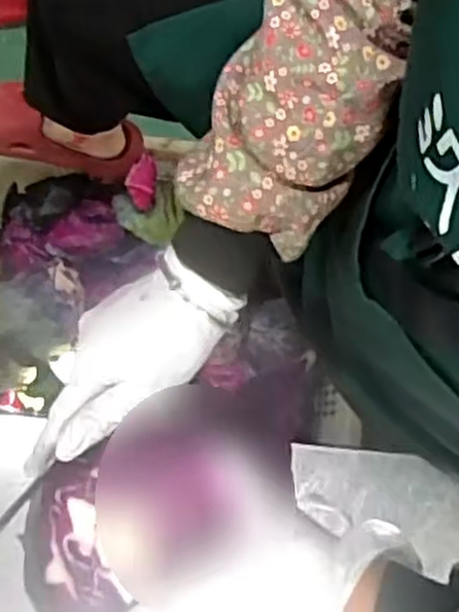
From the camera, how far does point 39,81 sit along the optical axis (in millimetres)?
866

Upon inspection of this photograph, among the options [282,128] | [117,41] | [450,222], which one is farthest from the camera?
[117,41]

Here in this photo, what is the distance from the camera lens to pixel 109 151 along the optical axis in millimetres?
1086

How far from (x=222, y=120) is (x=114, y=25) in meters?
0.301

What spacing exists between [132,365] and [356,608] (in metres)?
0.164

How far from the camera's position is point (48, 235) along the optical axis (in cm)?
123.3

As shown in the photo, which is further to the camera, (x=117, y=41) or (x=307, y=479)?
(x=117, y=41)

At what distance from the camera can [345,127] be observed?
425mm

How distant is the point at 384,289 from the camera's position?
0.434 metres

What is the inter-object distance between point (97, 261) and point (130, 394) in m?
0.770

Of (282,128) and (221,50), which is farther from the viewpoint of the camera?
(221,50)

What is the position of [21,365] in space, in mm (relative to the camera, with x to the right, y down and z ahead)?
(-312, 83, 1202)

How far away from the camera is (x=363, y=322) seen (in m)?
0.485

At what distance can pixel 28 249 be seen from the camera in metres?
1.244

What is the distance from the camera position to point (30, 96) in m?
0.924

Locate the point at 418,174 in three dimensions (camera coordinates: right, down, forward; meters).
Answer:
(0.078, -0.056, 0.328)

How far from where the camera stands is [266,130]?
426 millimetres

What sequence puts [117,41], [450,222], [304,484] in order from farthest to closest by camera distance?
[117,41]
[304,484]
[450,222]

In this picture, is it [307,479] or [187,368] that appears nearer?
[187,368]

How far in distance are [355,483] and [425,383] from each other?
158mm

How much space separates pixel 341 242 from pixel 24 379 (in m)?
0.831

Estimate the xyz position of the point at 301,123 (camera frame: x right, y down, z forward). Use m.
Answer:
(0.039, -0.100, 0.422)

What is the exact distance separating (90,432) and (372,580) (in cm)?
16.6
